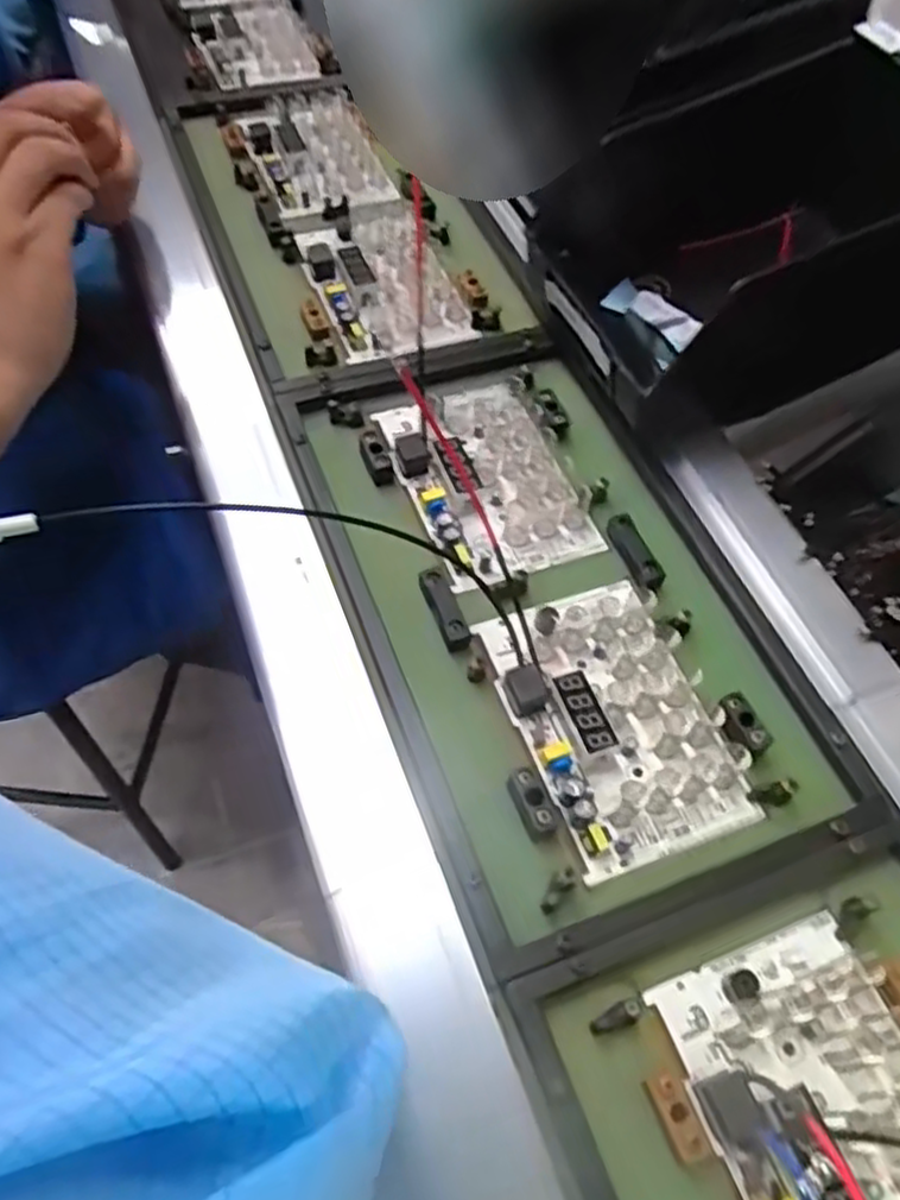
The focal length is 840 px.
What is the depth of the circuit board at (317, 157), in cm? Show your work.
Edge pixels: (236, 120), (399, 199)
Actual span ~ 13.6 cm
Apparent span = sqrt((399 - 236)**2 + (199 - 120)**2) = 181 px
Depth = focal length * actual span / apparent span = 840 * 13.6 / 181 = 63.1 cm
